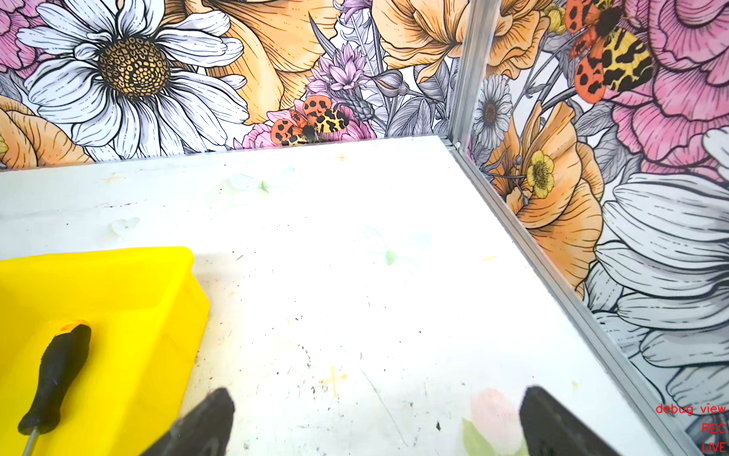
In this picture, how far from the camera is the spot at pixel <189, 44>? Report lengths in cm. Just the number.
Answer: 47.9
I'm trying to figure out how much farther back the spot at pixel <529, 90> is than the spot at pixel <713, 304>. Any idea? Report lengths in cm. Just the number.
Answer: 19.3
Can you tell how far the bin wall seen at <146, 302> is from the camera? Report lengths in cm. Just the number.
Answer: 30.7
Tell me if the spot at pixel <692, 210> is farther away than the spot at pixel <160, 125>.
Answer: No.
